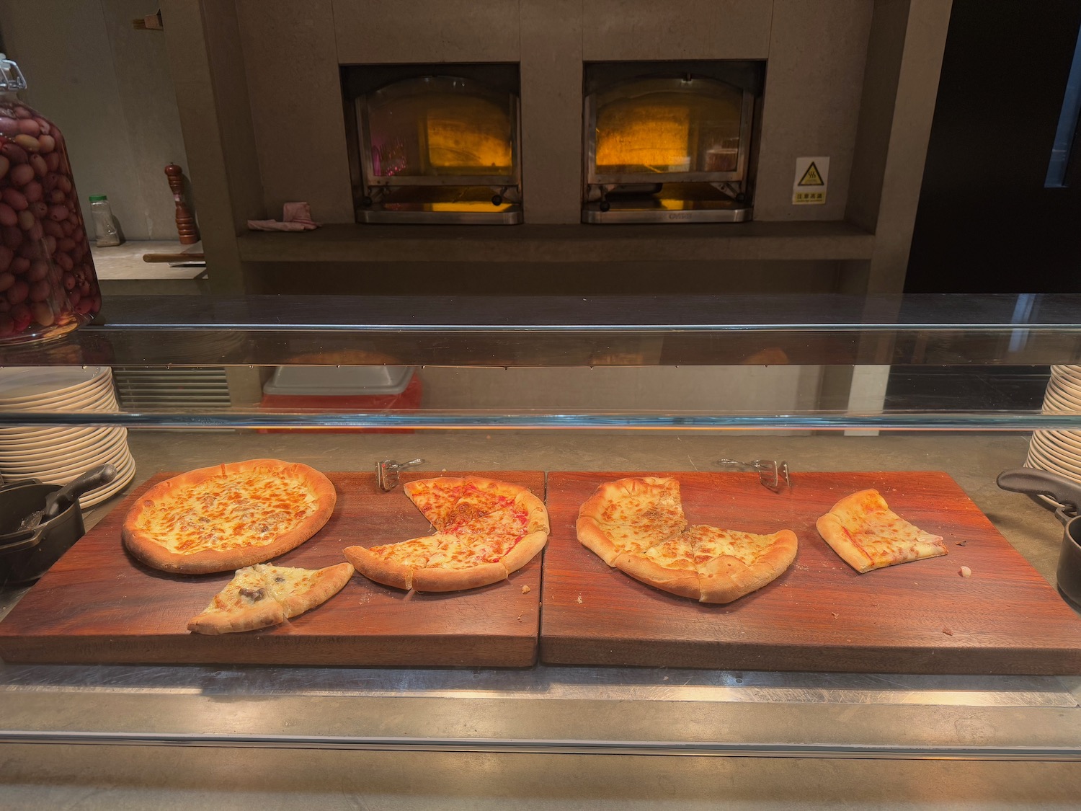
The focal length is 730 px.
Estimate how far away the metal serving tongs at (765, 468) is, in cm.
155.8
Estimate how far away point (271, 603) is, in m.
1.233
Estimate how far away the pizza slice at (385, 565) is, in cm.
130.5
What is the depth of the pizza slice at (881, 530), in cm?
136.9
